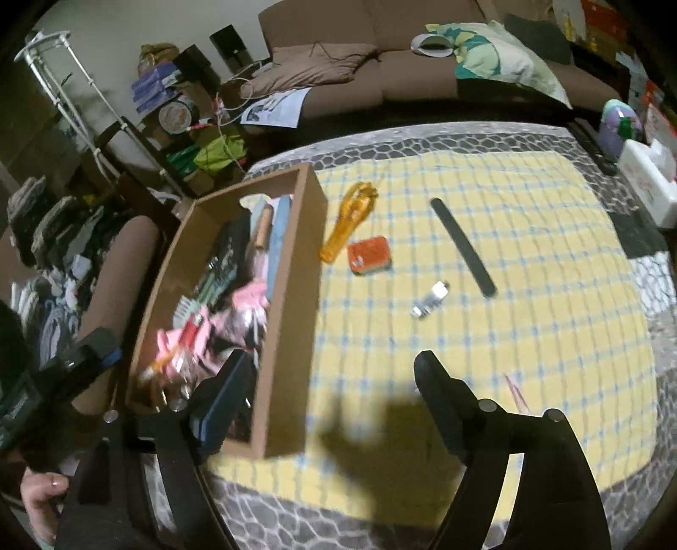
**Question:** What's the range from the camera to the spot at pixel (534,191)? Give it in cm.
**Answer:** approximately 29.9 centimetres

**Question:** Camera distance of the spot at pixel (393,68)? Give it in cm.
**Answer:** approximately 74.7 centimetres

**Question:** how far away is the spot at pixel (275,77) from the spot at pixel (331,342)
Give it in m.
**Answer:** approximately 1.099 metres

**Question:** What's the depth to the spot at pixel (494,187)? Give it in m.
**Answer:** approximately 0.329 metres

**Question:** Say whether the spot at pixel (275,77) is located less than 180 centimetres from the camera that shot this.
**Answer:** yes

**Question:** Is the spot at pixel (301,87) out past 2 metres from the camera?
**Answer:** no

